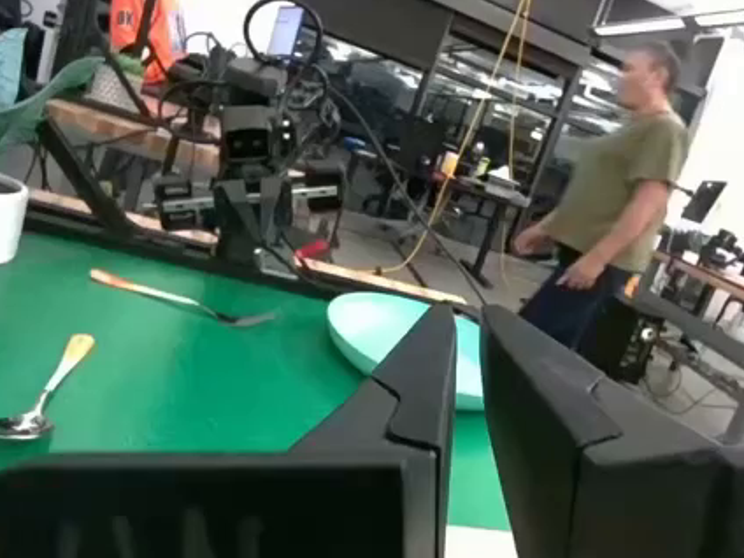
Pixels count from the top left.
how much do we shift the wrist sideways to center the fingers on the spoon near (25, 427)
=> Approximately 24.7 centimetres to the left.
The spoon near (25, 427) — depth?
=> 33.5 centimetres or so.
